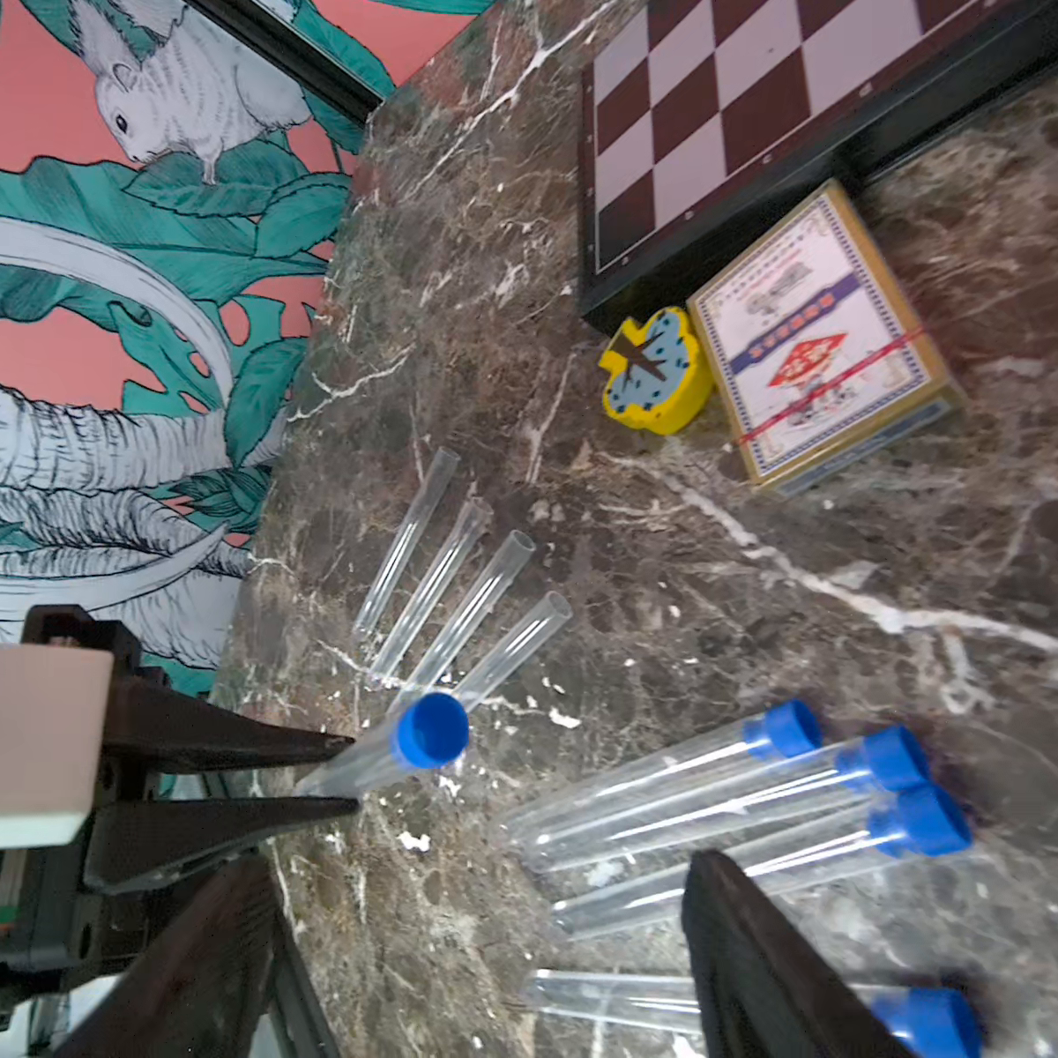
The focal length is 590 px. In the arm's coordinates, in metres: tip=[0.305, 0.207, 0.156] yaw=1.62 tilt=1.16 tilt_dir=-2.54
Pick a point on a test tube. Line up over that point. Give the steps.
Test tube: pixel (849, 843)
Going straight down, the gripper lands at: (842, 865)
Offset right in the picture ≈ 0.003 m
Offset up in the picture ≈ 0.006 m
Picture right, in the arm's axes = (cos(yaw), sin(yaw)) = (cos(1.62), sin(1.62)) = (-0.049, 0.999)
Picture up, in the arm's axes = (-sin(yaw), cos(yaw)) = (-0.999, -0.049)
Move = offset right × picture right + offset up × picture up = 0.003 × (-0.049, 0.999) + 0.006 × (-0.999, -0.049) = (-0.006, 0.003) m
Goal = tip + move = (0.305, 0.207) + (-0.006, 0.003) = (0.299, 0.210) m
Distance to move = √((-0.006)² + 0.003²) = 0.007 m
Lined up to begin with (within 0.02 m)? 0.007 < 0.02, so yes
